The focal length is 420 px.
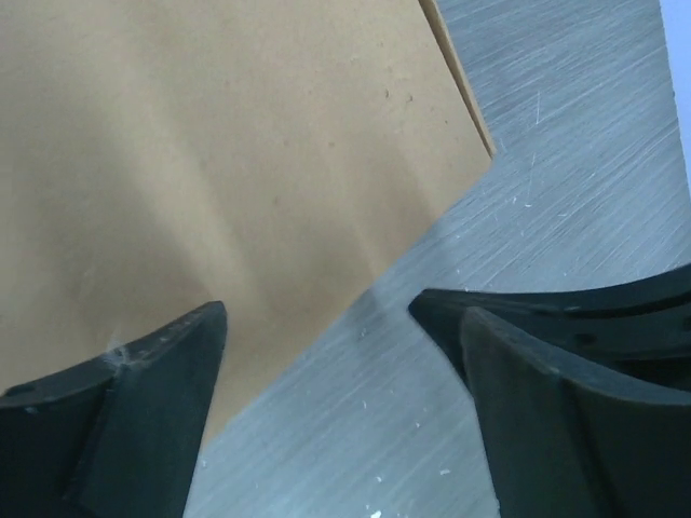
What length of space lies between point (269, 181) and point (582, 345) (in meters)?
0.129

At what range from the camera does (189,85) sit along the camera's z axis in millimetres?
148

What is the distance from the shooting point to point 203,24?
0.490ft

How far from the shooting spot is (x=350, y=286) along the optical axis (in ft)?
0.615

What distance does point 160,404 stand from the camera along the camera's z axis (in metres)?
0.098

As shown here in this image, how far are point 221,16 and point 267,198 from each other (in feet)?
0.221

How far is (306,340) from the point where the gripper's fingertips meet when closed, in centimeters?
3.6

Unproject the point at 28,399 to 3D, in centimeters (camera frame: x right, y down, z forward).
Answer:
(-4.9, 2.1, 6.4)

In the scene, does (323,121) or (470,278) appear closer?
(323,121)

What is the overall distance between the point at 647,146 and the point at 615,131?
6.4 cm

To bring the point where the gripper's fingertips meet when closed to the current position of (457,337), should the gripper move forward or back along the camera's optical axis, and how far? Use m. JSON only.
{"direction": "forward", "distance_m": 0.036}

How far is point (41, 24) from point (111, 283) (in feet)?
0.267

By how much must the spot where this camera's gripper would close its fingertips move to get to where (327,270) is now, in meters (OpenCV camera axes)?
(-0.006, -0.013, 0.032)

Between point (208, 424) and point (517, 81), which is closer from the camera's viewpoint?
point (208, 424)

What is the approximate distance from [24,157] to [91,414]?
96mm

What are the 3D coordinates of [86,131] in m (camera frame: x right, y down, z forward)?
(-0.083, -0.042, 0.134)

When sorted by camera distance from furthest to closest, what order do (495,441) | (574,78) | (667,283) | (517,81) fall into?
(574,78) → (517,81) → (667,283) → (495,441)

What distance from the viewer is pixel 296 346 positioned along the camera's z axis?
0.175m

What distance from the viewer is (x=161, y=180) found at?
0.479 ft

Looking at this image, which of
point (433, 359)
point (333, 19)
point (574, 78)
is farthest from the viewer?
point (574, 78)

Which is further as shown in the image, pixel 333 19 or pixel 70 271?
pixel 333 19

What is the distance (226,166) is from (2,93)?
0.220ft

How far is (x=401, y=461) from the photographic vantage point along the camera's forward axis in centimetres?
29.1

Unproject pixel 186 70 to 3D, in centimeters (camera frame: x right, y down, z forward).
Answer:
(-5.6, -6.7, 14.7)

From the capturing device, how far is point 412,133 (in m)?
0.200

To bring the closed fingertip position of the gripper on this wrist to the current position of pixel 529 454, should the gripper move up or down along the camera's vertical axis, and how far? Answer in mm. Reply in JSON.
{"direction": "down", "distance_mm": 27}

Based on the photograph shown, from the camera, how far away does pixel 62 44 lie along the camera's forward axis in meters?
0.129
